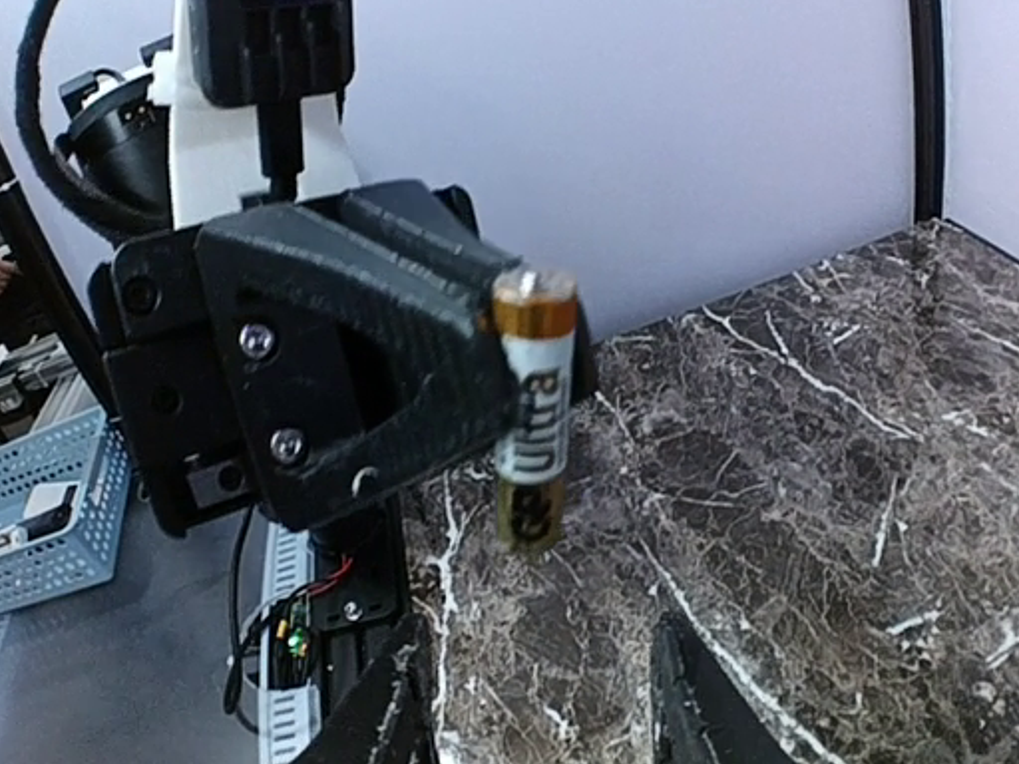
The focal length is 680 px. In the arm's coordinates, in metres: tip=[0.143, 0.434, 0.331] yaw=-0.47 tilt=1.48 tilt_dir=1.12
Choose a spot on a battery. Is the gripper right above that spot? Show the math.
Battery: at (532, 303)
Going straight down, the gripper lands: below the picture
Error right in the picture ~ 0.009 m
Error up in the picture ~ 0.016 m
Picture right, in the arm's axes = (cos(yaw), sin(yaw)) = (cos(-0.47), sin(-0.47)) = (0.892, -0.453)
Picture up, in the arm's axes = (-sin(yaw), cos(yaw)) = (0.453, 0.892)
Move = error right * picture right + error up * picture up = 0.009 * (0.892, -0.453) + 0.016 * (0.453, 0.892) = (0.015, 0.010) m
Goal = tip + move = (0.143, 0.434) + (0.015, 0.010) = (0.158, 0.444) m
Distance to move = sqrt(0.015**2 + 0.010**2) = 0.018 m
Lined up (within 0.02 m)? 0.018 < 0.02, so yes
